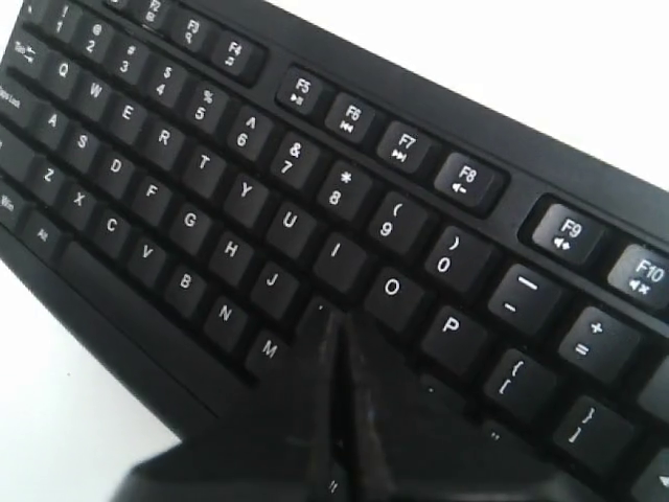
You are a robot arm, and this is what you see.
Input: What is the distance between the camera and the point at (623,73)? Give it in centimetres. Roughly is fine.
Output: Roughly 15 centimetres from the viewpoint.
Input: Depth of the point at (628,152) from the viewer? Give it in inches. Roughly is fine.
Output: I'd estimate 6 inches.
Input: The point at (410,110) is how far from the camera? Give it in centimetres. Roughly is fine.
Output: 15 centimetres or so.
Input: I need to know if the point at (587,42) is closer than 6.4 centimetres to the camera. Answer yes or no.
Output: no
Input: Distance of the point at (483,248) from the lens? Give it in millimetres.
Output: It's 137 millimetres away.
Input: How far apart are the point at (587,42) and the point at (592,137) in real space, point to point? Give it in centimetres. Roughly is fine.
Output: That's roughly 3 centimetres.
